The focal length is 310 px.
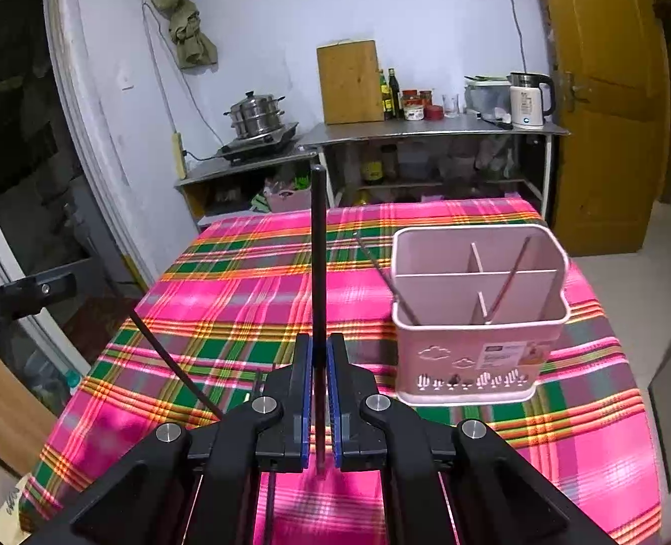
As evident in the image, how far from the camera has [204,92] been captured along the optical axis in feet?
4.91

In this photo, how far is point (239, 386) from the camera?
33.2 centimetres

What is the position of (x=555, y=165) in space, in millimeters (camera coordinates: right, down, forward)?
(1071, -504, 1146)

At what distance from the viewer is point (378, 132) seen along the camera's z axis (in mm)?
1179

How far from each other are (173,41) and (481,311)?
190.7 centimetres

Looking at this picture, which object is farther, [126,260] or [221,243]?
[126,260]

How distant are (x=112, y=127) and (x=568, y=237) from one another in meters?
2.24

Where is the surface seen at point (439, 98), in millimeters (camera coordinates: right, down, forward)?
(553, -898, 1360)

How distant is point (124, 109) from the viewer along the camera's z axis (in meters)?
0.98

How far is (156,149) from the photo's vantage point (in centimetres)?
119.4

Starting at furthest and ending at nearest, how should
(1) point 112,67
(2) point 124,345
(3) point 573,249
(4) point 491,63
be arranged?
(3) point 573,249
(4) point 491,63
(1) point 112,67
(2) point 124,345

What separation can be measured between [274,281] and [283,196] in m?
0.93

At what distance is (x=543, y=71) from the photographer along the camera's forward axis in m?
1.12

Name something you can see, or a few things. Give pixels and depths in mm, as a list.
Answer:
- kettle (529,99): 906 mm
- pink utensil holder (472,355): 225 mm

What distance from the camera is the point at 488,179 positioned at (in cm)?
137.7

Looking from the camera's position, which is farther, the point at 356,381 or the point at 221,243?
the point at 221,243

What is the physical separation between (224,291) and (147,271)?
3.635 feet

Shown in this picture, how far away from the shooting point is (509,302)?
0.787 ft
